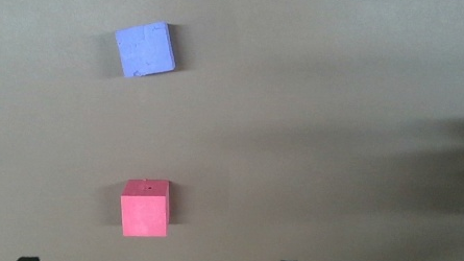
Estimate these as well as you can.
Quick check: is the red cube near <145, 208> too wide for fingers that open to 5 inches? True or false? false
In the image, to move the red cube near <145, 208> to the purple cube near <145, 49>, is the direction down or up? up
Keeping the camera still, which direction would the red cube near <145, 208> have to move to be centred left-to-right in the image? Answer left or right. right
